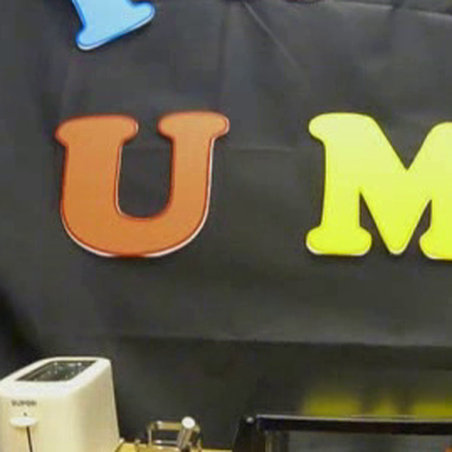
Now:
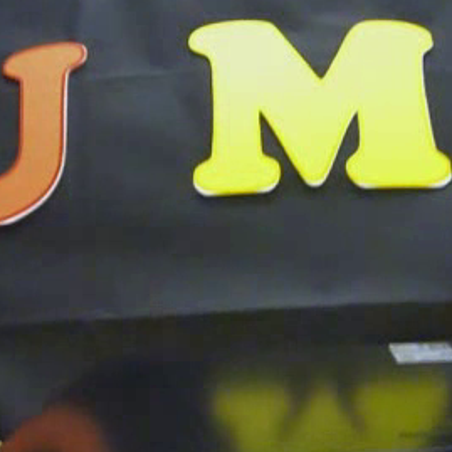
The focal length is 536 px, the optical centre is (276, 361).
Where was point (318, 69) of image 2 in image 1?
[405, 161]
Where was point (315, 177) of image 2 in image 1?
[396, 247]
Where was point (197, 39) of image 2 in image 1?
[315, 125]
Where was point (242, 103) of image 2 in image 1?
[347, 183]
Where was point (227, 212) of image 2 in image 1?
[328, 267]
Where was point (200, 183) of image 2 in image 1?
[311, 244]
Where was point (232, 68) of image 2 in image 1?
[341, 153]
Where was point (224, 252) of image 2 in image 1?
[323, 298]
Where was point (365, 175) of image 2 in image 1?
[433, 249]
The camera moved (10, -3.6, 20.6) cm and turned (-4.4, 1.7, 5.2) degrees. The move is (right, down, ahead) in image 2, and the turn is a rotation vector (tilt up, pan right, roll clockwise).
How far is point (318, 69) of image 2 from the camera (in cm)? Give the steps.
Same point in image 1: (405, 161)
Lens distortion: too large to triangulate
Estimated depth ≈ 56.5 cm
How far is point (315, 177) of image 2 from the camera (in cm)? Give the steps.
Same point in image 1: (396, 247)
Lens distortion: too large to triangulate
Estimated depth ≈ 59.4 cm
